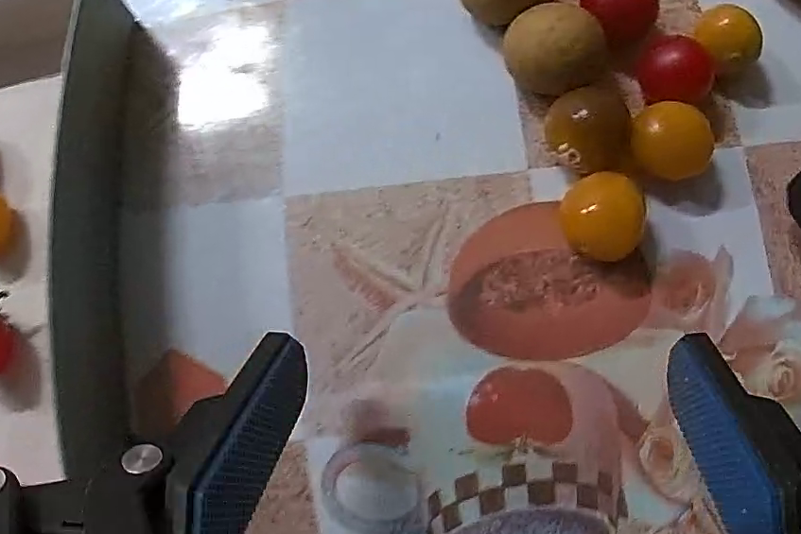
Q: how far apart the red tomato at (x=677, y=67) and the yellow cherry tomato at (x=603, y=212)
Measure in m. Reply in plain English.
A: Estimated: 0.046m.
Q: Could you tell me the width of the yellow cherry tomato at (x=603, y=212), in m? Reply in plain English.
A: Best guess: 0.020m.
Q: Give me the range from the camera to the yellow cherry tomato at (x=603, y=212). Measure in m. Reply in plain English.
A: I'd estimate 0.134m.
